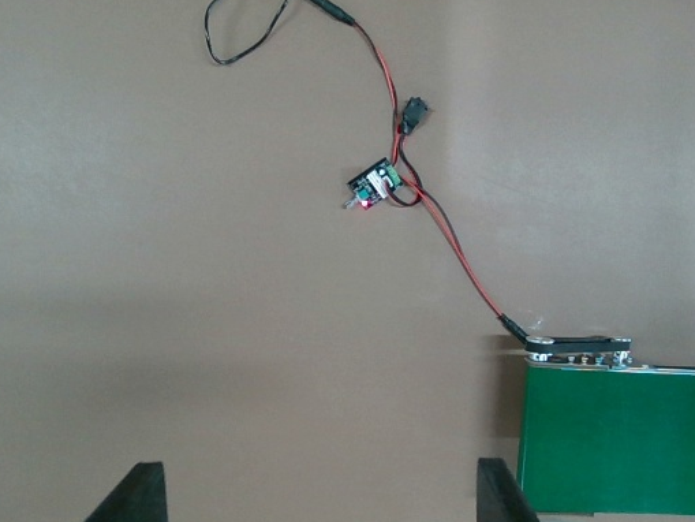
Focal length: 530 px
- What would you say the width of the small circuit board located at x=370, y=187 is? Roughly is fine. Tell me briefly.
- In reality, the small circuit board located at x=370, y=187 is 3 centimetres wide.
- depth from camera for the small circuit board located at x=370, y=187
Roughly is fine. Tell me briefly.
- From the lens, the small circuit board located at x=370, y=187 is about 56 centimetres away.
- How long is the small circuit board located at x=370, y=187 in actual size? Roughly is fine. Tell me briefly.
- The estimated length of the small circuit board located at x=370, y=187 is 6 centimetres.
